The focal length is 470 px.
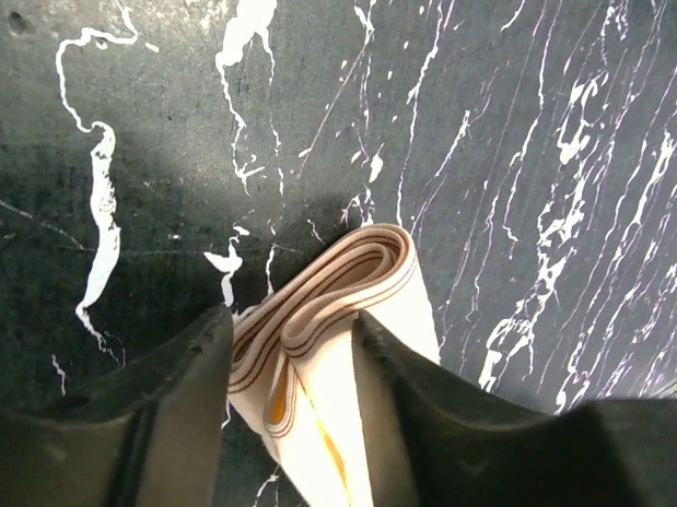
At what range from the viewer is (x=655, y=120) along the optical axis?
299 millimetres

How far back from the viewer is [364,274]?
0.517 feet

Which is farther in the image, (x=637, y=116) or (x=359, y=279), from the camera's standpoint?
(x=637, y=116)

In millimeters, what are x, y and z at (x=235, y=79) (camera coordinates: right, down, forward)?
(-27, -46, 122)

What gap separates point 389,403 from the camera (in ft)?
0.31

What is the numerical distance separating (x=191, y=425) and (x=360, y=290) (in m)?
0.07

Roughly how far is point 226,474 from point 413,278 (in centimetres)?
11.0

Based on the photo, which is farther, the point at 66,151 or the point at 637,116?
the point at 637,116

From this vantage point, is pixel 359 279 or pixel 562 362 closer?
pixel 359 279

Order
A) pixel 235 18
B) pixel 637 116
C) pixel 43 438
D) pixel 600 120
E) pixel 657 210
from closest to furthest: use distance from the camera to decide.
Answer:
pixel 43 438, pixel 235 18, pixel 600 120, pixel 637 116, pixel 657 210

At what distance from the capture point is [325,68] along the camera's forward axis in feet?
0.45

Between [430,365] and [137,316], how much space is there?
84mm

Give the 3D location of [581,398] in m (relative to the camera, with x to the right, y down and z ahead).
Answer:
(0.226, 0.136, 0.460)

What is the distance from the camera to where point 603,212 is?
1.010 feet

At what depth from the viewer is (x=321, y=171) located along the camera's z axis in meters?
0.15

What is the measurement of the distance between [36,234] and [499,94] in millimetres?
171

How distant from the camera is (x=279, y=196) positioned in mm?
146

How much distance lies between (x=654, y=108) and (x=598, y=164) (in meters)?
0.05

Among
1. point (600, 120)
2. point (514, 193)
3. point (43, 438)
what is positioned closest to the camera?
point (43, 438)

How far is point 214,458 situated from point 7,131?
9.5 centimetres

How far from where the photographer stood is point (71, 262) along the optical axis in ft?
0.37

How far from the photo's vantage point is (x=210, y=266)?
0.460 ft

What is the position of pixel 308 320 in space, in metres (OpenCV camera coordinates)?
(-0.009, 0.020, 0.143)
